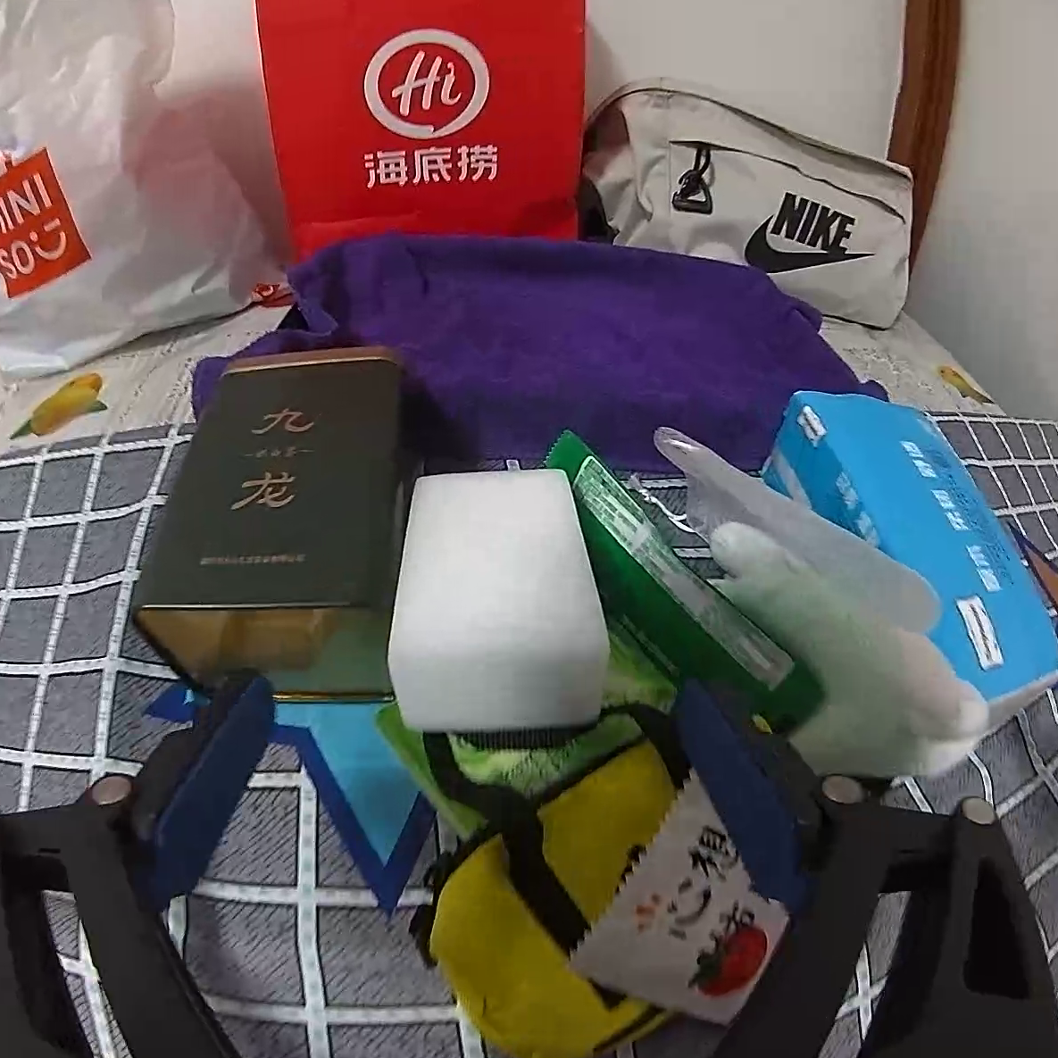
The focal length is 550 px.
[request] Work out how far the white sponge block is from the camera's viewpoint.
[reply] 0.123 m
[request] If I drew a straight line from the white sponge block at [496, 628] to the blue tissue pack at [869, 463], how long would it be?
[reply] 0.166 m
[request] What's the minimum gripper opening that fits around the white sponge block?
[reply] 0.049 m
